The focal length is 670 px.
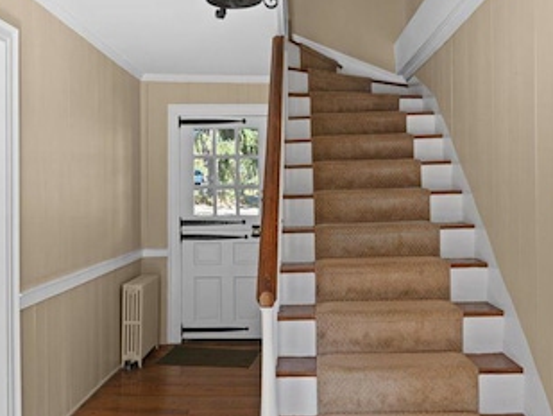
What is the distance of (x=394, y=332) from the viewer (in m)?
3.04

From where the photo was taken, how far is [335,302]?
10.8ft

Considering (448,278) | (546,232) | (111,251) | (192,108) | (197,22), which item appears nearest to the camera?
(546,232)

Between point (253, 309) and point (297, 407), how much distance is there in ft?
9.84

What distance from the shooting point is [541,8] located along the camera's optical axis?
256 centimetres

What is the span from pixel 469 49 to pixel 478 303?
1347 mm

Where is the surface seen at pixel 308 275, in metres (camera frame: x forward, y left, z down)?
(3.32, -0.16, 0.33)

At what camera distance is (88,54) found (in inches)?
169

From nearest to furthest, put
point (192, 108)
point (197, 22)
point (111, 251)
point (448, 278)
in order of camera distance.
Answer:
point (448, 278), point (197, 22), point (111, 251), point (192, 108)

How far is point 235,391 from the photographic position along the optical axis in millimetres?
4362

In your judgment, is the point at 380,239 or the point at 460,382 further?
the point at 380,239

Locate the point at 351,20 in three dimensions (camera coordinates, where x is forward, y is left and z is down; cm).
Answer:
(605, -68, -168)

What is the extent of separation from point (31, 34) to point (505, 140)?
7.72 ft

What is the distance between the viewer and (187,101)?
18.9 feet

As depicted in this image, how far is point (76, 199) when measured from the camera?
4047 mm

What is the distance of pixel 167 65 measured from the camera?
17.4 feet

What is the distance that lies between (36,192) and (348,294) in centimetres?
166

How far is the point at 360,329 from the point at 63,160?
1.96 m

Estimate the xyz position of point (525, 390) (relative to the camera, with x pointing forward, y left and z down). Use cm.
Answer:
(275, -104, 76)

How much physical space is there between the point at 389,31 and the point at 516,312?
3.65 m

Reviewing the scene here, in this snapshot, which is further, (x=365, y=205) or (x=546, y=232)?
(x=365, y=205)

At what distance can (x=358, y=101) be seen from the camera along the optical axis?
4857mm

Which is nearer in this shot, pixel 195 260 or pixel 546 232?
pixel 546 232
